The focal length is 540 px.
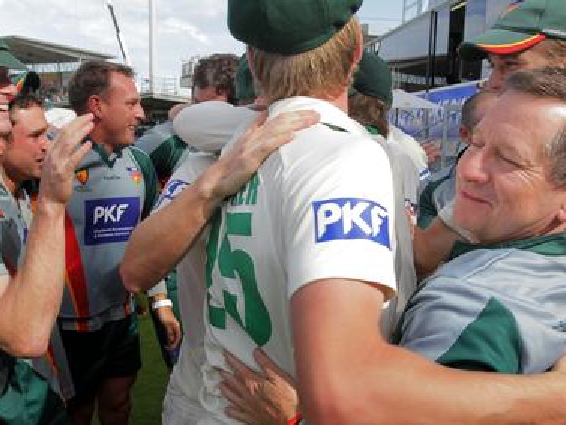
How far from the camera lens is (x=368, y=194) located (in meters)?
0.93

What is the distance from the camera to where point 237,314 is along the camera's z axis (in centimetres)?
119

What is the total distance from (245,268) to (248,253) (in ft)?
0.11

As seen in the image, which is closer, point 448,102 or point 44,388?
point 44,388

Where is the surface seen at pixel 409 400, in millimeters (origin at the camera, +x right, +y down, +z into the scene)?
(184, 273, 785)

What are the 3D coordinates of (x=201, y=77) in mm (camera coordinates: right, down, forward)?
(-650, -1097, 4462)

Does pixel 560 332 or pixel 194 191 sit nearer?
pixel 560 332

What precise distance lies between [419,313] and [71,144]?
1.14 meters

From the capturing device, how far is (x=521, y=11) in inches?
77.3

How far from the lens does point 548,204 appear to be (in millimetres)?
1009

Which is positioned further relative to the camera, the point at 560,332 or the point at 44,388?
the point at 44,388

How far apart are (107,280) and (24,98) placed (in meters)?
1.02

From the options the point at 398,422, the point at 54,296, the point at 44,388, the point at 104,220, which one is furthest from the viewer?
the point at 104,220

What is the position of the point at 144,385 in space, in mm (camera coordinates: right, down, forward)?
(-1150, 1450, 4708)

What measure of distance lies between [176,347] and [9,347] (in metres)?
1.84

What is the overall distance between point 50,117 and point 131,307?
1.85m

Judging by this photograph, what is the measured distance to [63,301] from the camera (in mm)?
2947

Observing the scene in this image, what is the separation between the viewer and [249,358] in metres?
1.21

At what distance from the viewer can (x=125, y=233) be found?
3130 mm

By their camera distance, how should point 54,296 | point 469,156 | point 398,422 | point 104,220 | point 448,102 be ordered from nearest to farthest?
point 398,422
point 469,156
point 54,296
point 104,220
point 448,102

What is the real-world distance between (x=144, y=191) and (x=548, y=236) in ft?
8.95

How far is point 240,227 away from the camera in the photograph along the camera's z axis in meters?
1.14

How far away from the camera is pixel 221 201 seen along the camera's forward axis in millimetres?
1233
